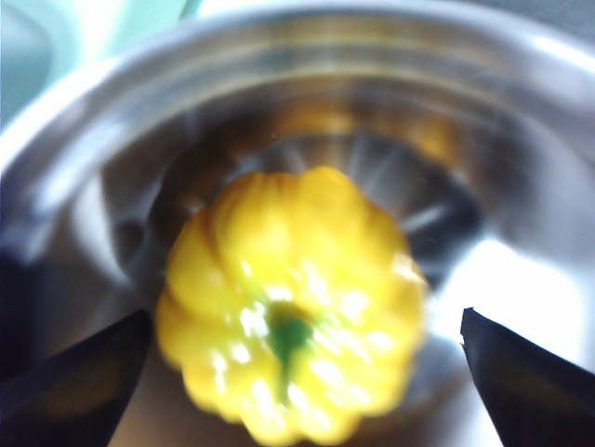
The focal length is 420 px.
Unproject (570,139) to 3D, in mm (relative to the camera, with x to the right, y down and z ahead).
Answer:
(114, -35, 180)

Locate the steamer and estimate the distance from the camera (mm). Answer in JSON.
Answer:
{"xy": [280, 38], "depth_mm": 147}

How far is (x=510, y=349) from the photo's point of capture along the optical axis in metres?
0.095

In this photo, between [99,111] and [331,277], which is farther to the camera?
[99,111]

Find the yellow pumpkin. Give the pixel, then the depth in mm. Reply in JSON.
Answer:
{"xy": [293, 298], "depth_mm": 116}

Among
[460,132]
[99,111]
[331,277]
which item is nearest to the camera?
[331,277]

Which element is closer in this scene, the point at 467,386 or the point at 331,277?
the point at 331,277

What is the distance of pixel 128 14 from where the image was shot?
0.194 meters

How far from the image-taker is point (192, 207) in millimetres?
178

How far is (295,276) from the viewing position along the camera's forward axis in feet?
0.370

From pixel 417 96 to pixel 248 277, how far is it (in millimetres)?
111

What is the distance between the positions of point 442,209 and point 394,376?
111 millimetres

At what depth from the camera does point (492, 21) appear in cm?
16.2

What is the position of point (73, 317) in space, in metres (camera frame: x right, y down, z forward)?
(-0.086, 0.035, 0.157)

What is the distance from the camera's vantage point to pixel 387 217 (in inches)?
4.96

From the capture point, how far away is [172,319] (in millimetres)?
121

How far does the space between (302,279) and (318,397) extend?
0.034 m

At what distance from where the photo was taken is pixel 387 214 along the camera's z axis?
0.417 ft
